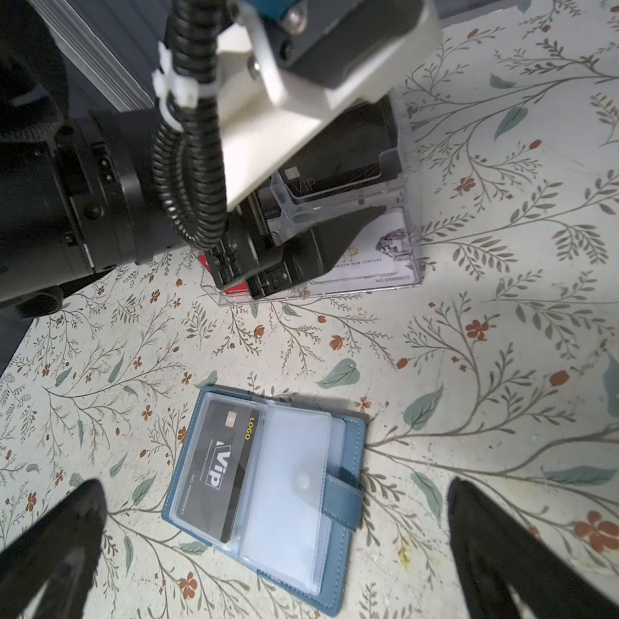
[request] Suppose the image is a map with north at the bottom. Is the white card located at (379,251) north of the black card located at (224,471)?
[reply] No.
[request] In a swap of the white card located at (379,251) and the black card located at (224,471), is the black card located at (224,471)'s trip across the image toward the left or right?
[reply] Right.
[request] Is it wrong to say the black card located at (224,471) isn't to the right of the white card located at (379,251)?
[reply] No.
